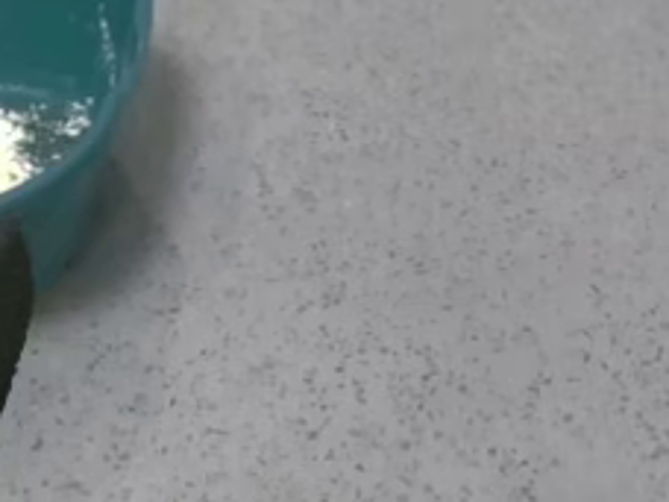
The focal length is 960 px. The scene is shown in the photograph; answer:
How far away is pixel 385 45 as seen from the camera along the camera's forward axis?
1.628ft

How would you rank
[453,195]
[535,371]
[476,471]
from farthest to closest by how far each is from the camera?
[453,195]
[535,371]
[476,471]

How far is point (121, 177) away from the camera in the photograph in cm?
41.3

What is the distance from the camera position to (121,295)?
36.2cm

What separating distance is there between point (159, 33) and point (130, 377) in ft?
0.76

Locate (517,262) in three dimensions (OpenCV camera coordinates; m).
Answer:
(0.073, 0.005, 0.382)

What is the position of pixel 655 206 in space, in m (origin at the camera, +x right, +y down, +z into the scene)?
(0.136, -0.018, 0.409)

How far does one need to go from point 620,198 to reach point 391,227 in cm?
10.1

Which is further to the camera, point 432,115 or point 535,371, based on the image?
point 432,115

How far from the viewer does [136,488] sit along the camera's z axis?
298 millimetres

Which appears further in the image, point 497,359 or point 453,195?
point 453,195

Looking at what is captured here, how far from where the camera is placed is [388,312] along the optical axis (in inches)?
14.14

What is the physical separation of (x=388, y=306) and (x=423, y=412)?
5.1cm

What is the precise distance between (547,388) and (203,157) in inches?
7.23

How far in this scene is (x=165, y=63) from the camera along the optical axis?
0.48 m

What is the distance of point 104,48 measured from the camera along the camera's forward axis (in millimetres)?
424

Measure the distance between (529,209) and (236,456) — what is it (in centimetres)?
17.1

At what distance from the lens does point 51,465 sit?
304 mm

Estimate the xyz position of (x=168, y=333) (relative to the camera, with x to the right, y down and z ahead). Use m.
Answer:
(-0.061, 0.031, 0.348)

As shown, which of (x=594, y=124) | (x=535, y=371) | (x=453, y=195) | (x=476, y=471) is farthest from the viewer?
(x=594, y=124)

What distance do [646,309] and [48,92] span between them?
0.913 ft

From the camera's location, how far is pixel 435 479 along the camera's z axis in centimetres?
30.5
